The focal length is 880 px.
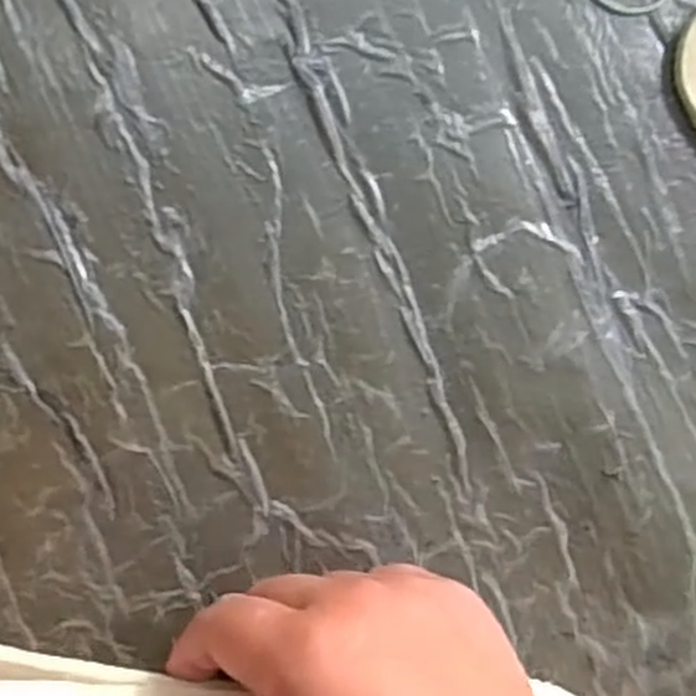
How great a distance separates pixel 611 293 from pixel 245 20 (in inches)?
6.58

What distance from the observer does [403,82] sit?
0.31 meters

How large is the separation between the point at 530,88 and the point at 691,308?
10.4cm

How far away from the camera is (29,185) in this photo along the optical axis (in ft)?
0.97

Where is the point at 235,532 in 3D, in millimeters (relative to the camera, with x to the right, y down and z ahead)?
(-40, 65, 314)

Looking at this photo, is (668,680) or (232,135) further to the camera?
(668,680)

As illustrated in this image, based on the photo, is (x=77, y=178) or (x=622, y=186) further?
(x=622, y=186)

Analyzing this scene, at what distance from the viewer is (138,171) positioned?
30.1 centimetres

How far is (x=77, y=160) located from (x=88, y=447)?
0.10m

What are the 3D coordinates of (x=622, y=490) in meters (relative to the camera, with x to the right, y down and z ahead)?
(0.102, 0.053, 0.334)

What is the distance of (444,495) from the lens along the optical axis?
1.070 feet

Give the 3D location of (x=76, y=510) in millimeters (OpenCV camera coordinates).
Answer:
(-93, 55, 304)

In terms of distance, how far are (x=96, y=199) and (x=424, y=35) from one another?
131mm

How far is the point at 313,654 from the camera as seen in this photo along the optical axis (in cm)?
23.9

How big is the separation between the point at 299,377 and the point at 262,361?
0.01 metres

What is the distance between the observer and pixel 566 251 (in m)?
0.33

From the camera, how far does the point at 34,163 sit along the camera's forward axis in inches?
11.61

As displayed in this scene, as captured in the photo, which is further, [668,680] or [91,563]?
[668,680]

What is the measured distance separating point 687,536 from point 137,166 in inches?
9.60

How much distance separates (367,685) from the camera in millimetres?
236

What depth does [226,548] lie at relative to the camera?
0.31m
